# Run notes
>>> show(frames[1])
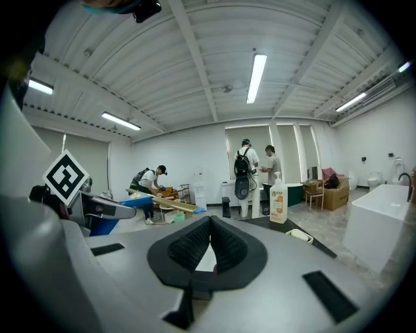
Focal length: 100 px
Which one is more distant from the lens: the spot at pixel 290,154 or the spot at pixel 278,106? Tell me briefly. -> Looks like the spot at pixel 290,154.
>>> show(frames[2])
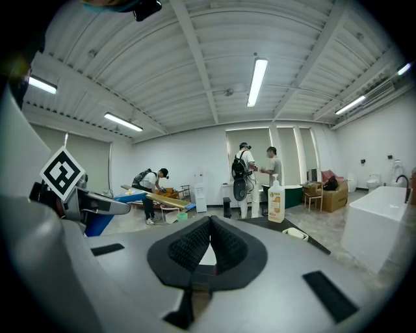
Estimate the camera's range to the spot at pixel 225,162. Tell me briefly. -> Estimated at 3.25 m.
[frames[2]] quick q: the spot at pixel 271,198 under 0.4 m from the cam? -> no
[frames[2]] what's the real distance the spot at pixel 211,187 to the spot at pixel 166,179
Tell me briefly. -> 1.72 m or so.
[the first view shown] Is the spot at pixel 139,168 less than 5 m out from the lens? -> yes
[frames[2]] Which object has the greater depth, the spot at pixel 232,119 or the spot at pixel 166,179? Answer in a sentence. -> The spot at pixel 166,179 is farther.
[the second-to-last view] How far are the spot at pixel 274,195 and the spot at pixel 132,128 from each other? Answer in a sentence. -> That's roughly 4.54 m.
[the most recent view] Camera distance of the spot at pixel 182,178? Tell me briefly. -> About 3.44 m from the camera.
